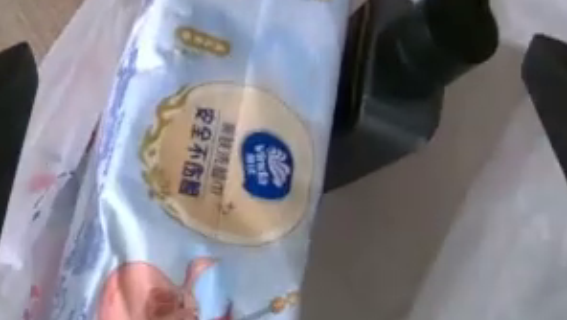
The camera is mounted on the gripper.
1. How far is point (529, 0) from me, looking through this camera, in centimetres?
37.5
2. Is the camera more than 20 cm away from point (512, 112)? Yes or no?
yes
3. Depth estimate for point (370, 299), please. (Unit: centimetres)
33.3
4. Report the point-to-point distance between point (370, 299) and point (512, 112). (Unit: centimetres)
14.5
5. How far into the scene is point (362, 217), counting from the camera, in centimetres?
34.2
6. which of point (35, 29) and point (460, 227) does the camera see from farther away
point (460, 227)
